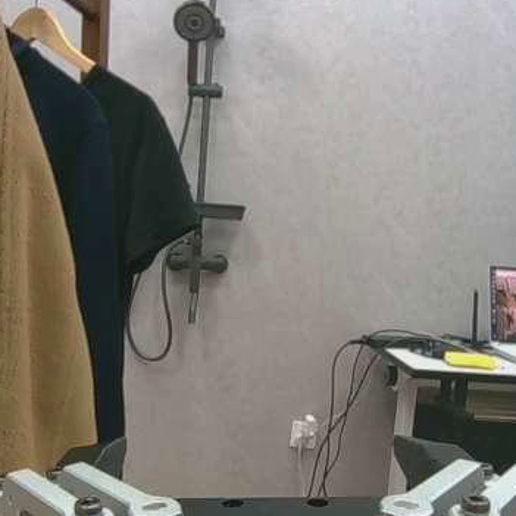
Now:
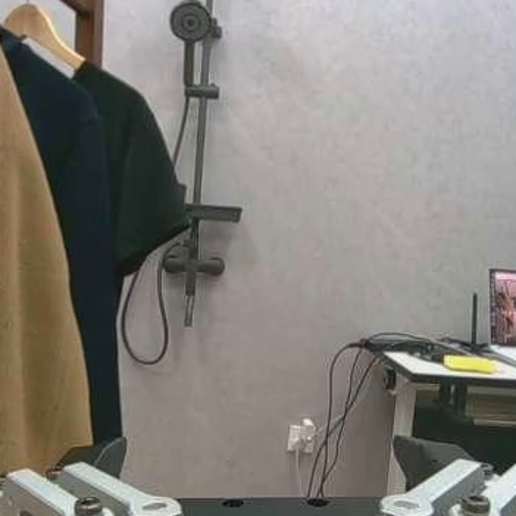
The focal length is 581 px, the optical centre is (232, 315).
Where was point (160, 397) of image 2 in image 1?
[164, 394]
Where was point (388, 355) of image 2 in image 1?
[390, 351]
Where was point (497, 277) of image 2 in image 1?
[498, 274]
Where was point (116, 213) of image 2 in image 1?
[121, 213]
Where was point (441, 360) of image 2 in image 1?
[442, 357]
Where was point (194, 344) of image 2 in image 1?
[198, 341]
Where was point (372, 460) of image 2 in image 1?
[373, 456]
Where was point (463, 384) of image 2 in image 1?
[464, 380]
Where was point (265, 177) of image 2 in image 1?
[267, 175]
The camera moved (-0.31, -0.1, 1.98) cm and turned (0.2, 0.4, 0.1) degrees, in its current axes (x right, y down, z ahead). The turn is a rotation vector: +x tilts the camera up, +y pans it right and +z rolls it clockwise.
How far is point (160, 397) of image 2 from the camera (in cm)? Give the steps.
Same point in image 1: (164, 394)
Lens distortion: small
Corrected for the turn = (164, 394) rotated by (-0.2, -0.4, -0.1) degrees = (160, 396)
Disparity in y = 396 - 397 = -1 px, too small to triangulate
Estimated depth: about 191.1 cm
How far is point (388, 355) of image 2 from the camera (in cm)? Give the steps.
Same point in image 1: (390, 351)
Lens distortion: small
Corrected for the turn = (390, 351) rotated by (-0.2, -0.4, -0.1) degrees = (386, 353)
Disparity in x = 386 - 388 = -2 px, too small to triangulate
Estimated depth: about 157.9 cm
